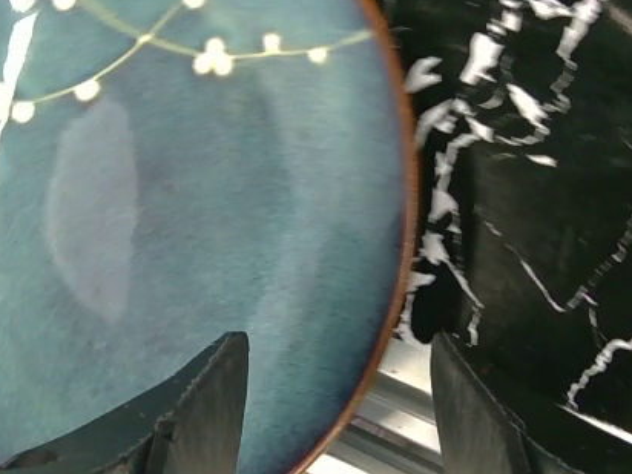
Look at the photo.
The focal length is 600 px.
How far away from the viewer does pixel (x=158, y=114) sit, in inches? 8.4 in, roughly.
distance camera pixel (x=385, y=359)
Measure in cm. 18.6 cm, roughly.
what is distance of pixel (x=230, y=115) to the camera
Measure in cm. Around 19.9 cm.
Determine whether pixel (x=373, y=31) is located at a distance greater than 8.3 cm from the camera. yes
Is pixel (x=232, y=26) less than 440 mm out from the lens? yes
